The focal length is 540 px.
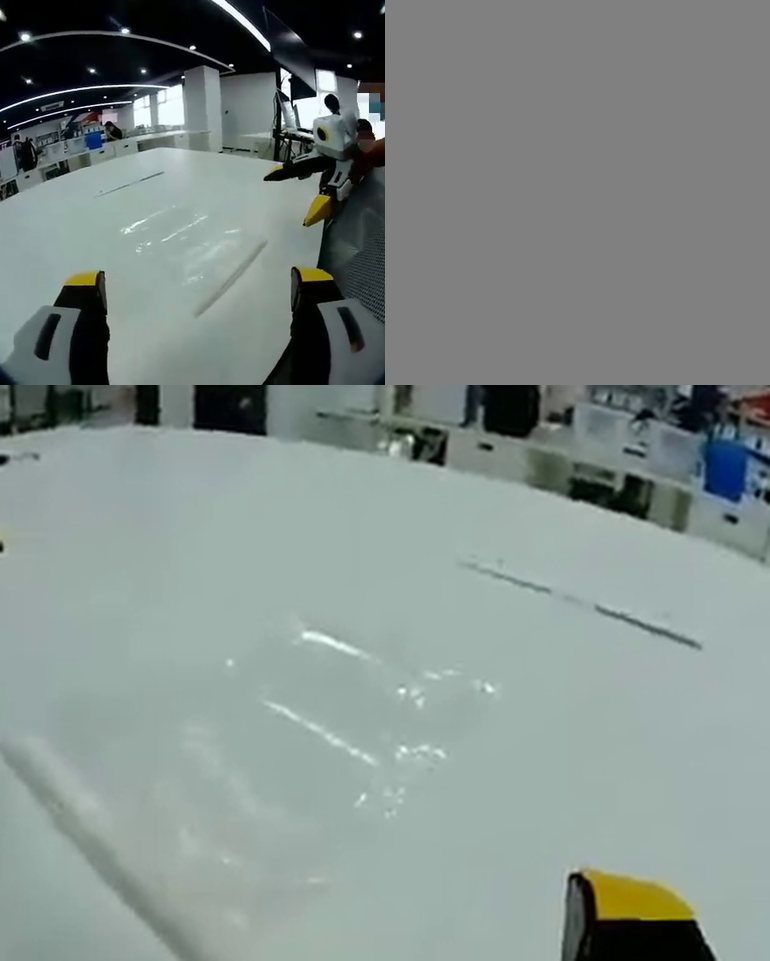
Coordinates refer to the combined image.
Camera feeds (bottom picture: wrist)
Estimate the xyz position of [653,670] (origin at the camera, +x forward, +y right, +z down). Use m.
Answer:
(0.429, 0.238, 0.004)

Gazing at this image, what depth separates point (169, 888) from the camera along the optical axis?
18.9 centimetres

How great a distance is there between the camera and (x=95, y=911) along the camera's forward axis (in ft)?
0.554

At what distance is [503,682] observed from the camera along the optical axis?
1.231 feet

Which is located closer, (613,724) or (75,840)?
(75,840)

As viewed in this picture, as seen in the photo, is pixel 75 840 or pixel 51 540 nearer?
pixel 75 840

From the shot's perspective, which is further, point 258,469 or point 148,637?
point 258,469

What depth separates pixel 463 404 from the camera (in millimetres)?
2324

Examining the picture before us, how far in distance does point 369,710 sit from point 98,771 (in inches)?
6.25

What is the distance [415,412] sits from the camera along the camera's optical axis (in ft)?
7.903

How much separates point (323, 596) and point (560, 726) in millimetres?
231

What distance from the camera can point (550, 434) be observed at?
7.779 ft

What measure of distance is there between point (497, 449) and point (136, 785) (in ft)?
7.953

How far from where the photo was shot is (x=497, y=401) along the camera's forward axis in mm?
2319

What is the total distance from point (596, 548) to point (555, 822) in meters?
0.608

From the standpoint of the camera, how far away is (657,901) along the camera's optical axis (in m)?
0.091

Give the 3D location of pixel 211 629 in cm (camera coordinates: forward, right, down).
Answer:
(37.7, -12.5, -3.1)
